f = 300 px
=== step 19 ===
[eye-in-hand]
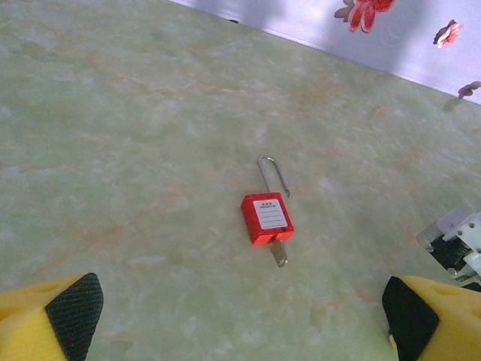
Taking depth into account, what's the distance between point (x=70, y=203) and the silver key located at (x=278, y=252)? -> 18.8 centimeters.
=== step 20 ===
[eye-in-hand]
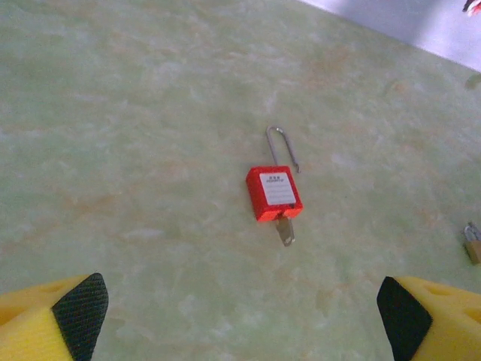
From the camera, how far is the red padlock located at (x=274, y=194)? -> 25.4 centimeters.
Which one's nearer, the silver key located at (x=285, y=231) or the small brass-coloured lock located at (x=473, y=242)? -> The silver key.
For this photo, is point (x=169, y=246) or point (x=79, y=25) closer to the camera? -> Point (x=169, y=246).
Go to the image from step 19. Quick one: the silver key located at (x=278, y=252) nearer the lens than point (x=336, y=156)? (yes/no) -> Yes.
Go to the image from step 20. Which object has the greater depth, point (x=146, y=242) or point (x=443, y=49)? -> Point (x=443, y=49).
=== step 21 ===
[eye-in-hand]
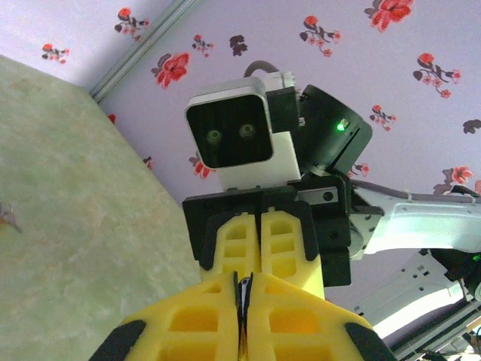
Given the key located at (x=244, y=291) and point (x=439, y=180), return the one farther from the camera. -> Point (x=439, y=180).
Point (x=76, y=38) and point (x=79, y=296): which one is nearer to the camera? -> Point (x=79, y=296).
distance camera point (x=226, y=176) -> 18.9 centimeters.
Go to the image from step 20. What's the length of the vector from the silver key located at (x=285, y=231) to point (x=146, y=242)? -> 11.4 centimeters.
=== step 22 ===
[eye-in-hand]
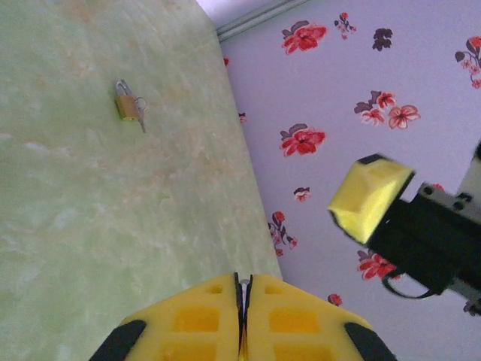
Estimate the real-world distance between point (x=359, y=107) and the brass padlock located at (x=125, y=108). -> 60.0 centimeters.
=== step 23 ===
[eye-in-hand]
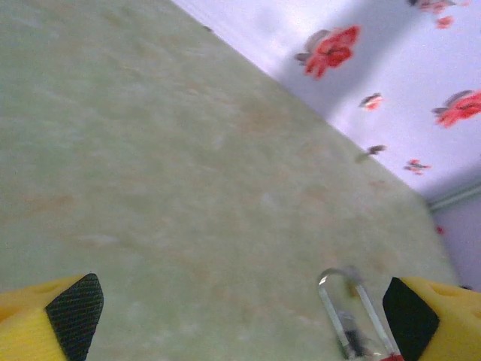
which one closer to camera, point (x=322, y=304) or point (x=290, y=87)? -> Point (x=322, y=304).
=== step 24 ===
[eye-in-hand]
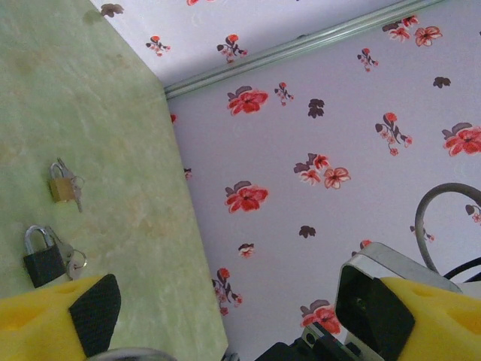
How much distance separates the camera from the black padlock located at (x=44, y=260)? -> 25.0 centimeters.
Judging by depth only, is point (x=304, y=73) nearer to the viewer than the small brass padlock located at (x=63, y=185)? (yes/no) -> No.
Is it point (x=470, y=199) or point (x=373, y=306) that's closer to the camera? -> Point (x=373, y=306).
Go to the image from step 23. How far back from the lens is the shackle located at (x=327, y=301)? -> 37.0 centimeters.
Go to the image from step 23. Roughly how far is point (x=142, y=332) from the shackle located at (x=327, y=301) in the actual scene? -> 24.1 centimeters.
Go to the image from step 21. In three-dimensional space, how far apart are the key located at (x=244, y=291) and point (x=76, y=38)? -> 78.7 centimeters.
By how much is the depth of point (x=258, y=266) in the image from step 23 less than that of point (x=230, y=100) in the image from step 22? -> 41.6 centimeters.
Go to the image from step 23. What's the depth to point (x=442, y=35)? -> 51.8 centimeters.
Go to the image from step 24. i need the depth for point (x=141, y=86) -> 66.1 centimeters.
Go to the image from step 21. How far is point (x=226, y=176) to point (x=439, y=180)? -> 70.1 centimeters.
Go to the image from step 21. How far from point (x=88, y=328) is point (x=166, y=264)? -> 21.1 centimeters.
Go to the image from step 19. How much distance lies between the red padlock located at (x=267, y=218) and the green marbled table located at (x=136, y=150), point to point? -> 15.0 centimeters.
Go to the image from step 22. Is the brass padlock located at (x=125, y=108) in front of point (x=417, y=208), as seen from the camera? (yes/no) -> No.
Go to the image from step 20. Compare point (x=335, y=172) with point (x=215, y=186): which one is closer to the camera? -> Point (x=215, y=186).
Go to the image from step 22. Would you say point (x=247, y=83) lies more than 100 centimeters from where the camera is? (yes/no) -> No.
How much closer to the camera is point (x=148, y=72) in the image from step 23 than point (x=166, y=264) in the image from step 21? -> 16.1 centimeters.
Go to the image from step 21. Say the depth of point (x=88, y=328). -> 32.1 centimeters.
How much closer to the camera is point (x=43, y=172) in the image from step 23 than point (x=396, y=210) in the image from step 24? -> 50.9 centimeters.
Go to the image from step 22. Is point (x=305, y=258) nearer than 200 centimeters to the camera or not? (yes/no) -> Yes.
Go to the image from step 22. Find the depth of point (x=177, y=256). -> 33.6 centimeters.
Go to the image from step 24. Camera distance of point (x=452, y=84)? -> 76.6 centimeters.
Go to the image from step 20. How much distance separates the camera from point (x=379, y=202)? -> 31.5 centimeters.
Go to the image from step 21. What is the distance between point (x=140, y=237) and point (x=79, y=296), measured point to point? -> 18.6 centimeters.
